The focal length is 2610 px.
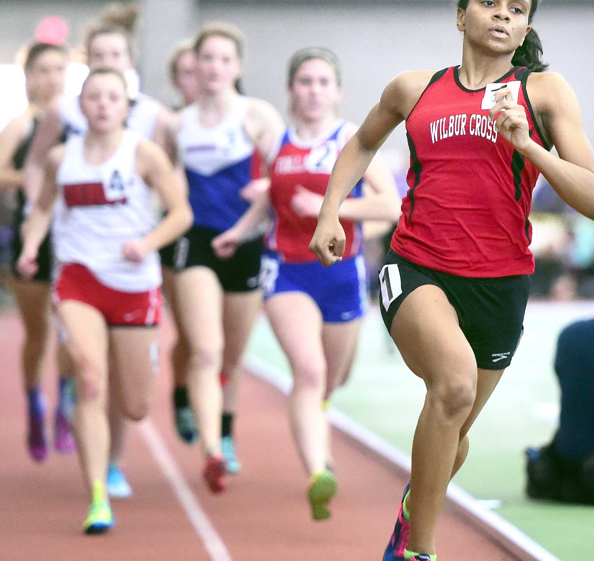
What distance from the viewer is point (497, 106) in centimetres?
775

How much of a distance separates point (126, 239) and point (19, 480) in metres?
3.26

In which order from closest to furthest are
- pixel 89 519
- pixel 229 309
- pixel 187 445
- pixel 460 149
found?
pixel 460 149 → pixel 89 519 → pixel 229 309 → pixel 187 445

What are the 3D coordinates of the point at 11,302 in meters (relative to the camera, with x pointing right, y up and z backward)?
(-4.49, -0.35, -41.10)

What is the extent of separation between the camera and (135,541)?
12.4m

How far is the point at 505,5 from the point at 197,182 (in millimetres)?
6682

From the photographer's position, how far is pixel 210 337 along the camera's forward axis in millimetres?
13949

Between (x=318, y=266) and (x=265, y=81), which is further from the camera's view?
(x=265, y=81)

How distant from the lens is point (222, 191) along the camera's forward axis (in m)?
14.8

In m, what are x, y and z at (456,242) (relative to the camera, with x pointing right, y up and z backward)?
(0.52, 0.12, -8.48)

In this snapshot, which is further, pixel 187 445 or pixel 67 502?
pixel 187 445

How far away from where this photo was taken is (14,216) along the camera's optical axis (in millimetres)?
16039

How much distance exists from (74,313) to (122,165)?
826mm

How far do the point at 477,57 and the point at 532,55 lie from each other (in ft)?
1.19

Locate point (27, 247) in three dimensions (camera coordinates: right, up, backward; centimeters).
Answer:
(-137, 17, -1332)

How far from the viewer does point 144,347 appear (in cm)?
1292

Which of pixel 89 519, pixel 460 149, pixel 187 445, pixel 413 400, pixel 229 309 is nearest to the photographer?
pixel 460 149

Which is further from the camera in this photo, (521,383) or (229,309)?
(521,383)

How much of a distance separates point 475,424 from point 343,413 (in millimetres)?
2035

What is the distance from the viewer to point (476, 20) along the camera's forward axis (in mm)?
8345

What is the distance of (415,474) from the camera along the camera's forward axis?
8475 millimetres

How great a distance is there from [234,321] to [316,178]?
2.28 m

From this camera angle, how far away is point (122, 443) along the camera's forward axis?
47.7ft
